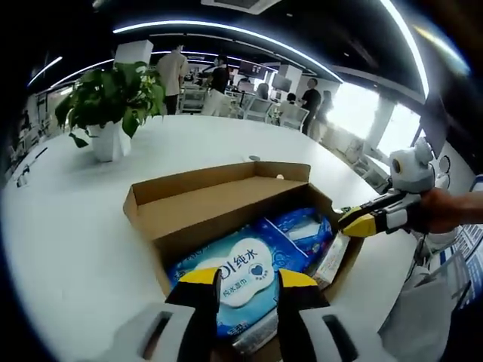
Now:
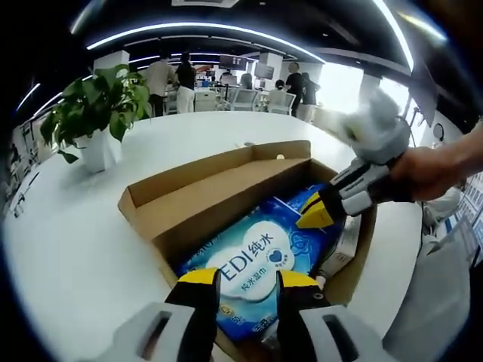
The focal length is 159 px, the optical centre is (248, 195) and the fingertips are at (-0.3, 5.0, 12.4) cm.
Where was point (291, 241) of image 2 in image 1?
[274, 259]
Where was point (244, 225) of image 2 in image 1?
[233, 239]
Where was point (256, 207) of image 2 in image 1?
[246, 224]
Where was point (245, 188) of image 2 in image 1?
[246, 204]
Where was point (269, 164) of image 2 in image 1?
[269, 182]
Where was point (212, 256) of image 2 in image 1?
[200, 263]
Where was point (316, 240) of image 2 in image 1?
[297, 262]
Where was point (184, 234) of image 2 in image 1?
[180, 239]
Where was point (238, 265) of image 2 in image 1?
[222, 273]
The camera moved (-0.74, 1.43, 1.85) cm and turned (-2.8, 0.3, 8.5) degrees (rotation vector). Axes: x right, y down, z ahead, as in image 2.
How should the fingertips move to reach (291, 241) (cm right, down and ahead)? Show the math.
Match in image 1: (274, 259)
Lens distortion: small
Corrected for the turn = (274, 259) rotated by (2.8, -0.3, -8.5) degrees = (281, 246)
Shift in x = 281 - 291 = -10 px
Pixels from centre = 281 - 248 = 33 px
Depth = (focal length · move right - pixels from centre · move ahead) / shift = (159 · (-0.74) - 33 · 1.85) / (-10) = (-117.66 - 61.05) / (-10) = -178.71 / (-10) = 17.9 cm
Right of the camera ≈ 5.1 cm
Down from the camera ≈ 5.5 cm
From the fingertips = (right, down, depth) - fingertips = (5.1, 5.5, 17.9) - (-0.3, 5.0, 12.4) = (5.4, 0.5, 5.5) cm
Between the fingers? no
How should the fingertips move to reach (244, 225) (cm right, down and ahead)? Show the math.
Match in image 1: (233, 239)
Lens distortion: small
Corrected for the turn = (233, 239) rotated by (2.8, -0.3, -8.5) degrees = (238, 233)
Shift in y = 233 - 225 = 8 px, too small to triangulate
Depth ≈ 19.6 cm
Right of the camera = (x - centre x) · depth / focal length = (244 - 248) · 19.6 / 159 = -0.5 cm
Down from the camera = (y - centre y) · depth / focal length = (225 - 195) · 19.6 / 159 = 3.7 cm
From the fingertips = (right, down, depth) - fingertips = (-0.5, 3.7, 19.6) - (-0.3, 5.0, 12.4) = (-0.2, -1.3, 7.2) cm
Between the fingers? no
